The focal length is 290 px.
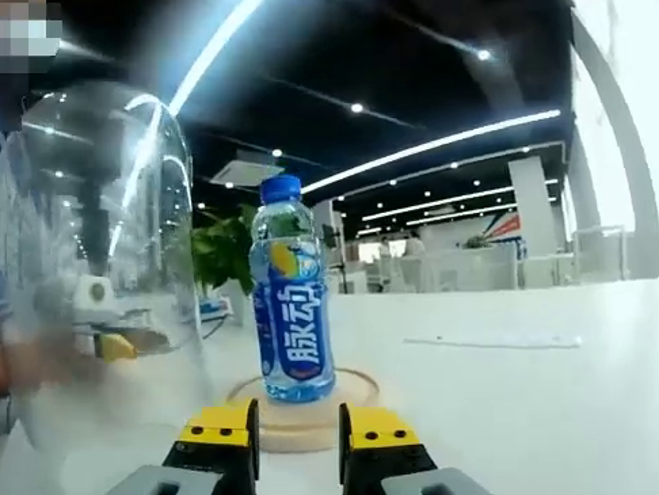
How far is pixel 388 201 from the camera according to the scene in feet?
17.467

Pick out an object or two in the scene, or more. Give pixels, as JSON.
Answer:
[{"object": "white table", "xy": [614, 391]}]

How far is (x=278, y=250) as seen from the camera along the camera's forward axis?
0.782 feet

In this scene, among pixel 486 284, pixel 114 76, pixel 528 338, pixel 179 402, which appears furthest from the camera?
pixel 114 76

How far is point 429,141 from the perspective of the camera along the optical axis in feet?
12.434

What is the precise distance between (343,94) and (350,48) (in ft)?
2.286

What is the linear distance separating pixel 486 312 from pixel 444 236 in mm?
4972

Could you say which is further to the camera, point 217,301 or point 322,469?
point 217,301

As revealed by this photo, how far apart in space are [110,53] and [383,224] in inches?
194.20

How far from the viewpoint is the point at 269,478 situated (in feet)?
0.459

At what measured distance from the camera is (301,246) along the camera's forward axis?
24.4 centimetres

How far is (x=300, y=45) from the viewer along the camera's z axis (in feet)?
7.010

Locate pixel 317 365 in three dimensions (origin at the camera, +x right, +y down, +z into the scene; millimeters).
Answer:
(-9, 104, 239)

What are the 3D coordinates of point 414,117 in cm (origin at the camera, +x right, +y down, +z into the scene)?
(110.7, -165.9, 330.3)

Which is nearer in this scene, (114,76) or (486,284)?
(486,284)

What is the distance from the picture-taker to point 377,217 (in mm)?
5338

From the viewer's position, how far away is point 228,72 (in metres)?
2.327

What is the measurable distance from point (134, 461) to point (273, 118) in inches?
140.63
